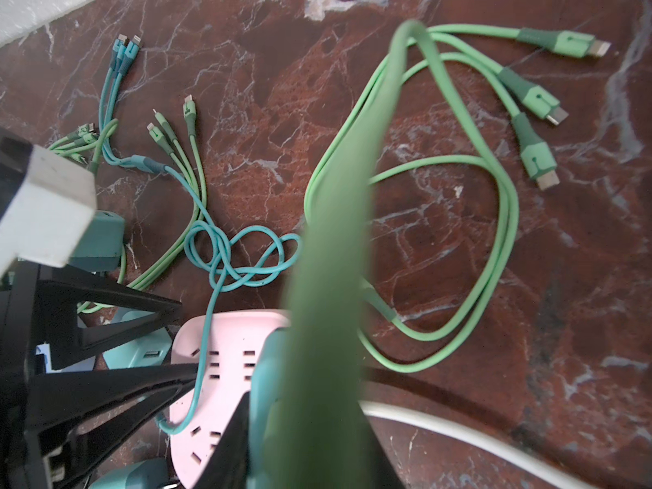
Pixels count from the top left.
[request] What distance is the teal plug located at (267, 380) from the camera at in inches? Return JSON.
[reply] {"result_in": 2.9}
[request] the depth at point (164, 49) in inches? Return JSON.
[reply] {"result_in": 10.0}
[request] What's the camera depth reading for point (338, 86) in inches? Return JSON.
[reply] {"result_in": 7.7}
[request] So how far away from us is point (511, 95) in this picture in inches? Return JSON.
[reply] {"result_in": 6.4}
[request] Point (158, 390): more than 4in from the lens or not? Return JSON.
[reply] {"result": true}
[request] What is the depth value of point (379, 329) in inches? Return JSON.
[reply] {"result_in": 6.5}
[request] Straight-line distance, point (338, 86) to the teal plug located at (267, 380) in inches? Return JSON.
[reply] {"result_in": 7.3}
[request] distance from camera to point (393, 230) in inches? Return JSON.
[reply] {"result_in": 6.8}
